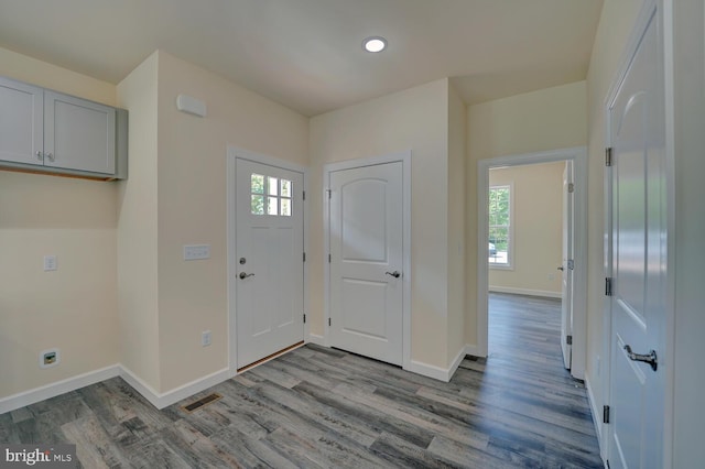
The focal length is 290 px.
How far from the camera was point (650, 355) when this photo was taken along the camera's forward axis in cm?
97

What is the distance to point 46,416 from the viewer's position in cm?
212

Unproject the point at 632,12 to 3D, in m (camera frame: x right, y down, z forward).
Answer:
(1.16, -0.92, 1.22)

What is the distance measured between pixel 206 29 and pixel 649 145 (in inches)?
98.3

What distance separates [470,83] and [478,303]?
219cm

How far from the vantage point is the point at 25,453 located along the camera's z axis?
1.77 metres

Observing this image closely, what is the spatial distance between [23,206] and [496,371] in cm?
421

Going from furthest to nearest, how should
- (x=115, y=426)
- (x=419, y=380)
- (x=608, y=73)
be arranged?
(x=419, y=380) > (x=115, y=426) > (x=608, y=73)

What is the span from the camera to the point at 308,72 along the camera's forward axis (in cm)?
253

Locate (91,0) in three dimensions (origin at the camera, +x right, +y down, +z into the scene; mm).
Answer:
(-1535, -1379, 1734)

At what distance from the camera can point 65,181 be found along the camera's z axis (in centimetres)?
244

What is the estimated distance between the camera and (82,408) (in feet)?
7.25

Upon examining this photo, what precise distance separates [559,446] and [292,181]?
314 cm

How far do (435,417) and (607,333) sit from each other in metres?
1.23

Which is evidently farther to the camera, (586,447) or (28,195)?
(28,195)

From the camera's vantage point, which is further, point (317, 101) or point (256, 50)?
point (317, 101)

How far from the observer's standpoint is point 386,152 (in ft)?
9.75

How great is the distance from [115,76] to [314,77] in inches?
67.7

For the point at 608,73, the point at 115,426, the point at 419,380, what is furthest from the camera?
the point at 419,380

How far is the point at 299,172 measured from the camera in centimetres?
341

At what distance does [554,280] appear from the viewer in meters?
5.89

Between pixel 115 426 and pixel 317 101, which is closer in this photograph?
pixel 115 426

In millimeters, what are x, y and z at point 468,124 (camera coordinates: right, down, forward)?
(1270, -1198, 3217)
